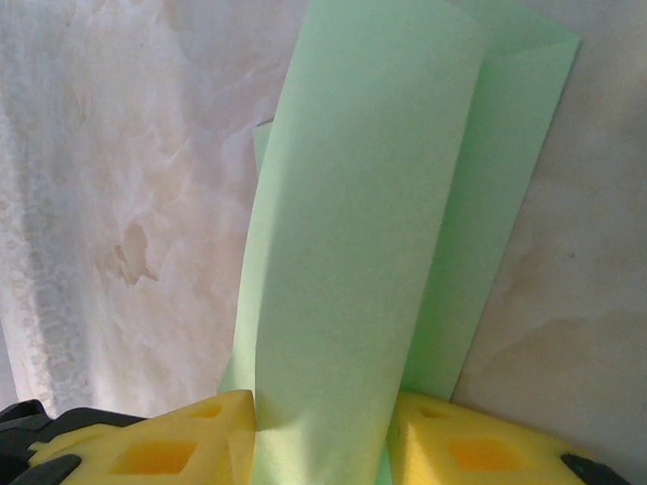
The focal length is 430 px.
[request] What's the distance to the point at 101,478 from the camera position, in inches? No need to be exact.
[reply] 2 inches.
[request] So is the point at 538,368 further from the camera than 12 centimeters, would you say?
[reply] No.
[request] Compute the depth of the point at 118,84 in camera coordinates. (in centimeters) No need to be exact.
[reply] 17 centimeters.
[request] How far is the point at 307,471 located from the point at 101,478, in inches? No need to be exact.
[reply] 2 inches.
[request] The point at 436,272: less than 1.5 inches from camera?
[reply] No.
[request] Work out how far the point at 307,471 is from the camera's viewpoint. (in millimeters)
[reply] 89 millimeters.
